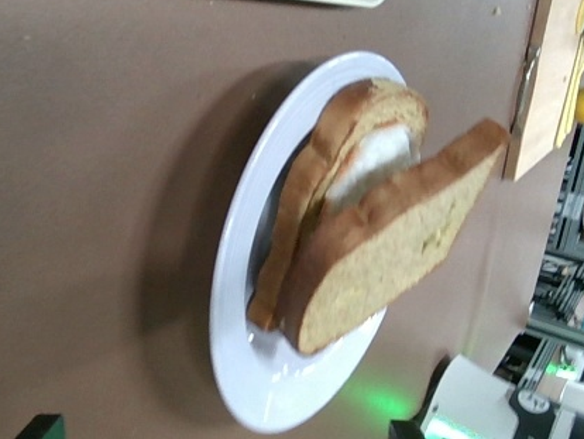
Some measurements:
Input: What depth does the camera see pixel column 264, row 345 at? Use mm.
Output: About 300 millimeters
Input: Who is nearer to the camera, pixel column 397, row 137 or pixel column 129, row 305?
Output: Pixel column 129, row 305
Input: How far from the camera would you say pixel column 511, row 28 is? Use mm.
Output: About 617 millimeters
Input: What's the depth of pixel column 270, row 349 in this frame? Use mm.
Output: About 305 millimeters
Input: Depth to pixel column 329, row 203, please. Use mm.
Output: About 282 millimeters
